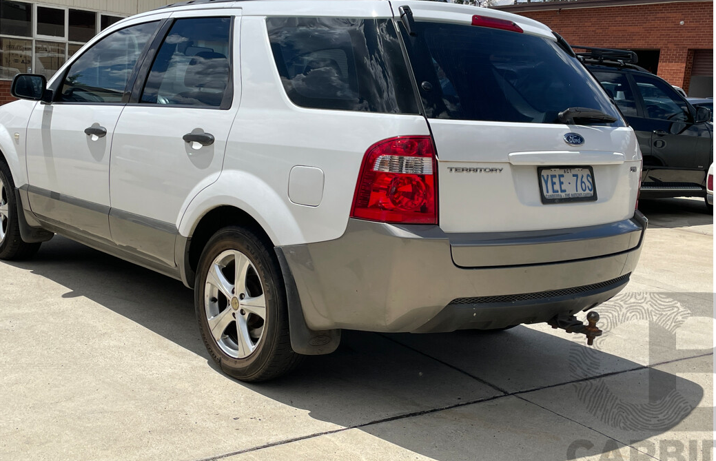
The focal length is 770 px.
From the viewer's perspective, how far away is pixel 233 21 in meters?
4.09

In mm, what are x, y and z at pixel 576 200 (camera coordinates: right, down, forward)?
(1015, -138, 3630)

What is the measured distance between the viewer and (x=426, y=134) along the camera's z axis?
322 centimetres

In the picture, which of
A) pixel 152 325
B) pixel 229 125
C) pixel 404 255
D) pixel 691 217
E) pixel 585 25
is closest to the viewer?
pixel 404 255

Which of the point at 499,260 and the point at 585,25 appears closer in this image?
the point at 499,260

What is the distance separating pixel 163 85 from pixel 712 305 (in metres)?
4.48

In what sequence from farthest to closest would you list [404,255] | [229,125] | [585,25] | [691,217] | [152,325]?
1. [585,25]
2. [691,217]
3. [152,325]
4. [229,125]
5. [404,255]

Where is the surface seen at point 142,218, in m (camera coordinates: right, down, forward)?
(-1.23, -0.07, 4.40)

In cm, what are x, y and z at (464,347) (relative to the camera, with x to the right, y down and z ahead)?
(65, 72, 476)

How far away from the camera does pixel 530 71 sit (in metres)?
3.75

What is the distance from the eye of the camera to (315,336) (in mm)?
3599

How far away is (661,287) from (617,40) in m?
21.1

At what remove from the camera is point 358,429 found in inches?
137

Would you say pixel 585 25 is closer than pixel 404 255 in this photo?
No

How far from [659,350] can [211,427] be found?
299cm

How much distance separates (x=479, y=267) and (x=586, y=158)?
805 mm

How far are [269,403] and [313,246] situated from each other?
2.77 ft

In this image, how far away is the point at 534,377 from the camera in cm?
432

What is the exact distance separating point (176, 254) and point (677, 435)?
266 centimetres

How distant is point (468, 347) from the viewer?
4.77m

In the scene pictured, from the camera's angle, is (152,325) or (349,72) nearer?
(349,72)

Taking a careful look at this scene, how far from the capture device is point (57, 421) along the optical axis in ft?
10.9

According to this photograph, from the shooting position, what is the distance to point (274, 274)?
3.61 metres
